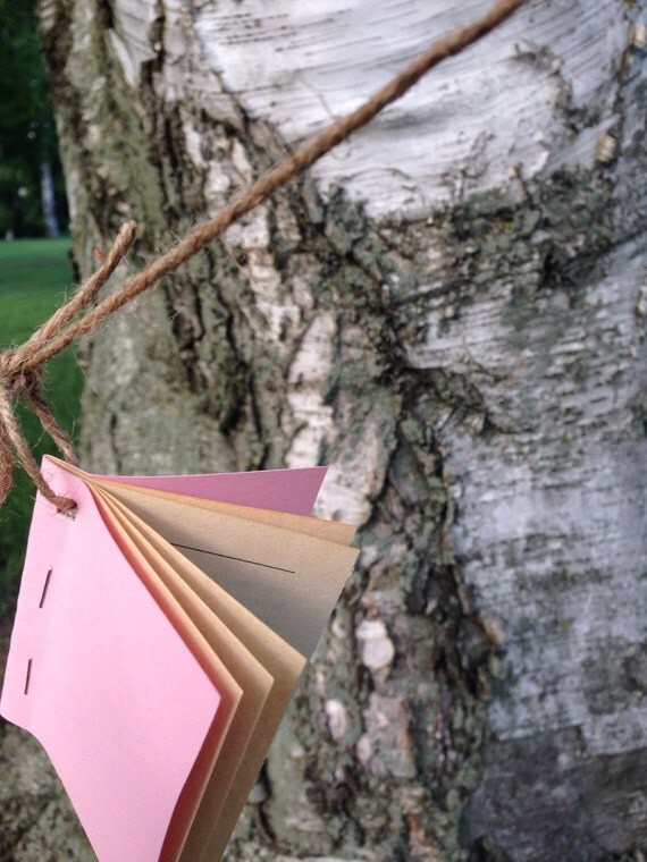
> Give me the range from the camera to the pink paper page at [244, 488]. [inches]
15.3 inches.
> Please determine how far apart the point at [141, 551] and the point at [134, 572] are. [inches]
0.4 inches.
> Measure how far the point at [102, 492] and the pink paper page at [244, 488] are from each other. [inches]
1.8 inches.
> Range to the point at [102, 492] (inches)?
14.6 inches.
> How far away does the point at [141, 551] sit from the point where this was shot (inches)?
14.1 inches.
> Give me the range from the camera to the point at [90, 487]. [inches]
14.6 inches.
